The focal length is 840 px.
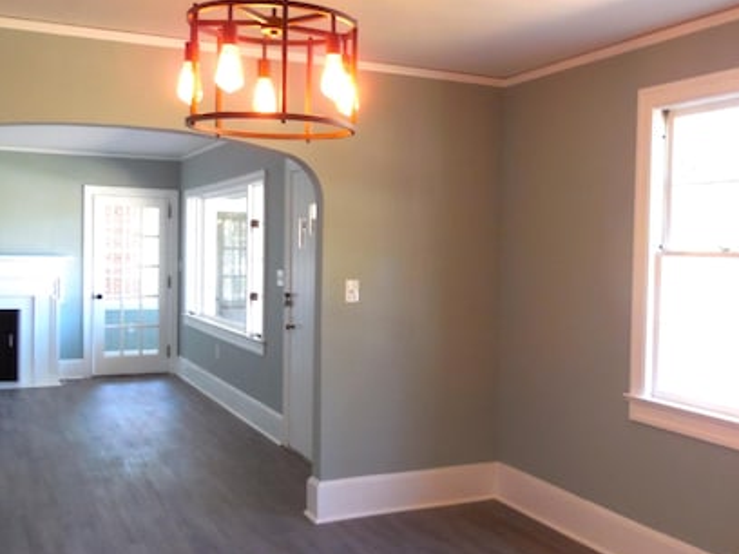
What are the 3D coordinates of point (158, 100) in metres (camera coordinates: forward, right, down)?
(4.15, -1.01, -0.85)

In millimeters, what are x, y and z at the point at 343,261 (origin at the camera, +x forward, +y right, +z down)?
(4590, -137, -83)

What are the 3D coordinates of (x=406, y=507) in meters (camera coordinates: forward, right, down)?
(4.74, 0.21, 1.31)

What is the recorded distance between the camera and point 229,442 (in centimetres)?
637

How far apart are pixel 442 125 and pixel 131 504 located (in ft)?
9.22

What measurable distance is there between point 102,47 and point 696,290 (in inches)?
116

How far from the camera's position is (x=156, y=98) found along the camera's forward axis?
4.15m

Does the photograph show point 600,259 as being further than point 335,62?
Yes

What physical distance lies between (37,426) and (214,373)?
5.59ft

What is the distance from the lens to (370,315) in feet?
15.3

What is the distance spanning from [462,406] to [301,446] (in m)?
1.55

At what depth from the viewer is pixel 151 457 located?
5971mm

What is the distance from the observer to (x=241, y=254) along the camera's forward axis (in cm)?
781

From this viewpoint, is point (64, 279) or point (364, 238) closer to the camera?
point (364, 238)

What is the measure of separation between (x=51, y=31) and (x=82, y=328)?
5.85 metres

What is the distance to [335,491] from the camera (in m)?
4.59

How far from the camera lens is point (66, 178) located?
9.23m

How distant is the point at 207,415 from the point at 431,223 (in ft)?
11.3

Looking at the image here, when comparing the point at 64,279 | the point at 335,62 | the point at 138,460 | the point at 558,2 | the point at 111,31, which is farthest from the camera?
the point at 64,279

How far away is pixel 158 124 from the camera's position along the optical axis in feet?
13.6

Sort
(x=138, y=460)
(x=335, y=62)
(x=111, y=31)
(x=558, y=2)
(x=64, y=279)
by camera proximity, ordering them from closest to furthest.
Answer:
(x=335, y=62) < (x=558, y=2) < (x=111, y=31) < (x=138, y=460) < (x=64, y=279)

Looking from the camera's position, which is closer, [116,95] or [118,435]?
[116,95]

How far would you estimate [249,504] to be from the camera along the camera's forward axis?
16.1ft
